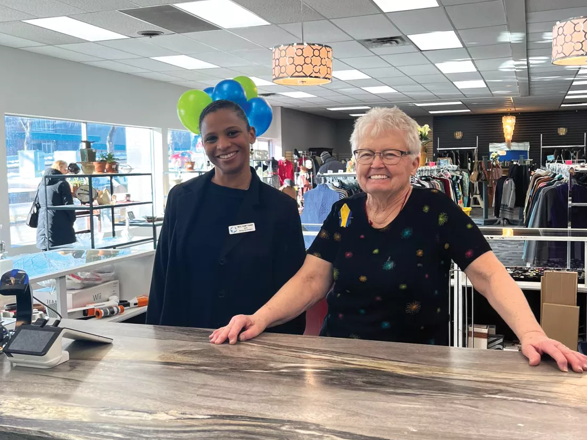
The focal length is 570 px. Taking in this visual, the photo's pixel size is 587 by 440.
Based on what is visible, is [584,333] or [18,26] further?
[18,26]

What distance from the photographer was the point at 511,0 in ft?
17.7

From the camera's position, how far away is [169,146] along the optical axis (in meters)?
11.2

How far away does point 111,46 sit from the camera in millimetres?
7130

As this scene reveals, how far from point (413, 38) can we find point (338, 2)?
195 cm

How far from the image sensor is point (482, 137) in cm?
1839

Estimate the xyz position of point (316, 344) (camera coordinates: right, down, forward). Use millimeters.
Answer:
(62, 332, 1508)

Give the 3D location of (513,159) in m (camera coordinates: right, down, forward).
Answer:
(6.37, -1.75, 16.45)

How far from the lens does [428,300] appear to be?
169cm

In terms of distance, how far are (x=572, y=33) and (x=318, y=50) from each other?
5.95 ft

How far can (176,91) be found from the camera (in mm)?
10787

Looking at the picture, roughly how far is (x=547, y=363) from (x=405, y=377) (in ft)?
1.16

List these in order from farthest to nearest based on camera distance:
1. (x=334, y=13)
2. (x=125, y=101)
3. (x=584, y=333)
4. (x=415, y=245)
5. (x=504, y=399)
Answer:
(x=125, y=101) > (x=334, y=13) > (x=584, y=333) > (x=415, y=245) > (x=504, y=399)

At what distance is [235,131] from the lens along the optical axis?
202 centimetres

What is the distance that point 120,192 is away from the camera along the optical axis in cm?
1004

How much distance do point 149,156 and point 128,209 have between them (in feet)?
5.18

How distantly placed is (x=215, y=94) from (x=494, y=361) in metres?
1.99

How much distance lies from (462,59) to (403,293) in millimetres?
7556

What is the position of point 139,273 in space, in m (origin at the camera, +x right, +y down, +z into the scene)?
(-1.05, 0.36, 3.84)

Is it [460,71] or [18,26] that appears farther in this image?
[460,71]

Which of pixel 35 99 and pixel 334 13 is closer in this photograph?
pixel 334 13

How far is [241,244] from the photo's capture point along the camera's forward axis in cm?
199

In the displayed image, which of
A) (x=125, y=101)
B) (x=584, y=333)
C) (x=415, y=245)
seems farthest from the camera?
(x=125, y=101)
